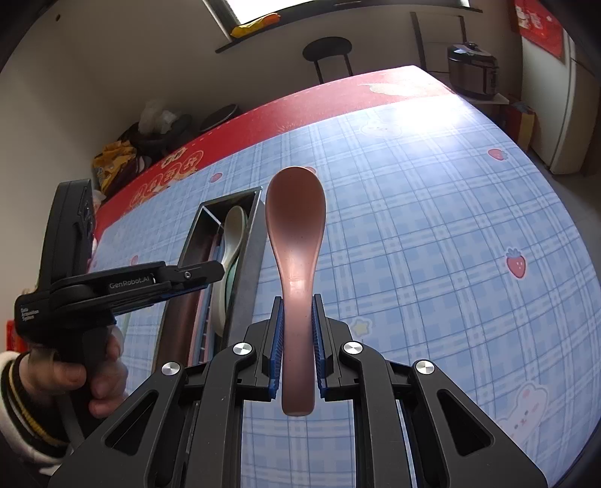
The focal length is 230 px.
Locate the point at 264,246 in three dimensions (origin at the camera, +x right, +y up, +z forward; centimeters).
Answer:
(-3.6, 0.4, 25.5)

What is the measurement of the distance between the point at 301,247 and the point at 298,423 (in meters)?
0.14

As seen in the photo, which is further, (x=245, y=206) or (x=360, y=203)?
(x=245, y=206)

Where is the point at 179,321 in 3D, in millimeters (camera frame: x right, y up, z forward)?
(-128, -78, 222)

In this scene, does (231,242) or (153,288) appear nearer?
(153,288)

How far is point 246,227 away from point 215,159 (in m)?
0.29

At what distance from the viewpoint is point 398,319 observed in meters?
0.17

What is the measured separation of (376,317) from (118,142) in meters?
1.32

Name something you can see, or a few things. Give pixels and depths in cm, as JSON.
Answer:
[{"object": "pink spoon", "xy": [295, 233], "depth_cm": 13.5}]

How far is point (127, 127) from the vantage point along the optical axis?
104.5 centimetres

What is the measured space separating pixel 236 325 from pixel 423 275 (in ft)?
0.54

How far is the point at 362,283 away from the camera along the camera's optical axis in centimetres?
19.4

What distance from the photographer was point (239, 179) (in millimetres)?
348

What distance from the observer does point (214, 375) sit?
0.06 meters

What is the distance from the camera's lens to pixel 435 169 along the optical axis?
22.3 cm

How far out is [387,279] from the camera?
0.19 meters

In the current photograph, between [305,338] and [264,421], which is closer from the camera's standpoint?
[305,338]

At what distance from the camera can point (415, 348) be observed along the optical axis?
0.492ft
